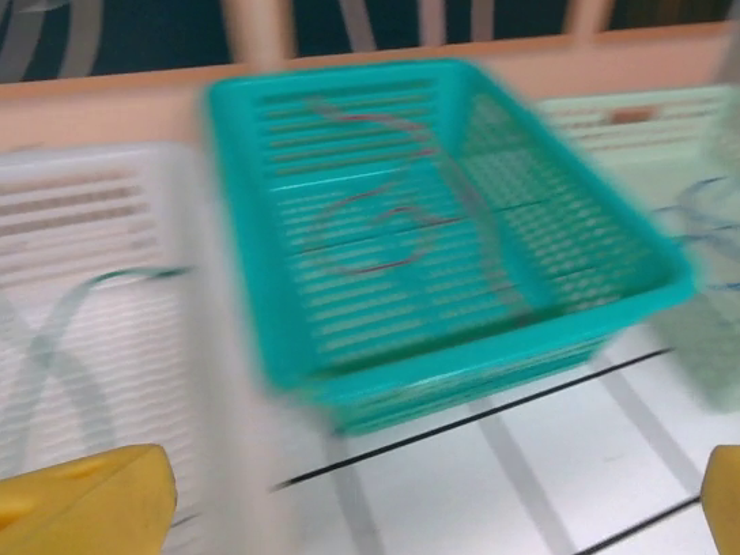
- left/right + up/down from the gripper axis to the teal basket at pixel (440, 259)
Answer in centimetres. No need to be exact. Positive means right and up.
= (1, -12)
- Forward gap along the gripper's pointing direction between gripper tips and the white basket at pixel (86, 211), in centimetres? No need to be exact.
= 29
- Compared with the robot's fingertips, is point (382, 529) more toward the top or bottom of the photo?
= bottom
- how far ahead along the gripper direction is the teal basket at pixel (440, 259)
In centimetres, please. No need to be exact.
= 35
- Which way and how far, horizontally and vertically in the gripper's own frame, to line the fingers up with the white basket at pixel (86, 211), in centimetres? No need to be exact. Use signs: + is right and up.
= (-25, -6)
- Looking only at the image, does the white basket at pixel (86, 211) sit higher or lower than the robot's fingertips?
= higher
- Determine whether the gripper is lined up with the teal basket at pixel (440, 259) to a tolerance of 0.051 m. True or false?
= false
